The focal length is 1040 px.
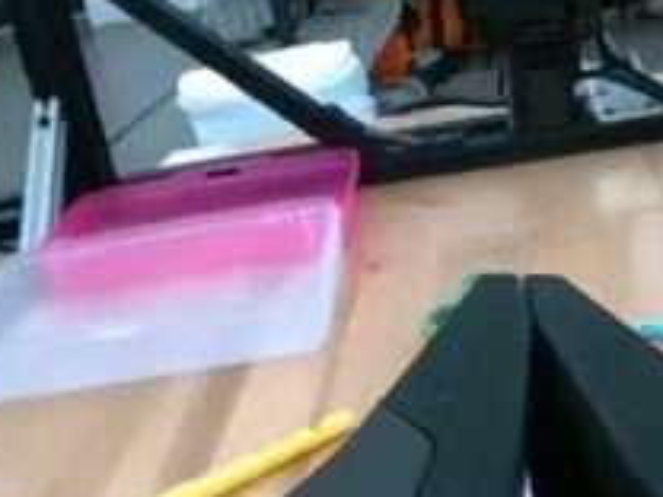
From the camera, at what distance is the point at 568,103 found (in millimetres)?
740

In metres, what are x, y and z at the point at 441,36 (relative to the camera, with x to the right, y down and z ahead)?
(0.424, -0.813, 3.883)

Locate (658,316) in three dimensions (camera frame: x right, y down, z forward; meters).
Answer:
(0.160, 0.033, 0.500)

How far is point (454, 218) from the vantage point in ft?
2.225

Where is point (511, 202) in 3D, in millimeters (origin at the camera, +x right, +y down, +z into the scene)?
(120, -31, 680)

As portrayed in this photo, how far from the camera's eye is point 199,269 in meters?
0.666

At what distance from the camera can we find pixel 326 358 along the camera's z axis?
54.0 cm

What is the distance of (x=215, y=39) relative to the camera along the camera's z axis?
757 mm

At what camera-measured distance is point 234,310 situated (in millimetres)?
606

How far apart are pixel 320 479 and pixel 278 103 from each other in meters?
0.707

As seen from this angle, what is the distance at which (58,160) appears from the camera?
2.522 ft

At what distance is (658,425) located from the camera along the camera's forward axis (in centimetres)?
7.1

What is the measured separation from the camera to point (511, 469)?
0.218 feet

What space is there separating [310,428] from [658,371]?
410mm

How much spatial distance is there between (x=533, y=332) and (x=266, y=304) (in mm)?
464

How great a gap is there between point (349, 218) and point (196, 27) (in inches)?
8.05

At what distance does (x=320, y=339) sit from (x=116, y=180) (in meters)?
0.326
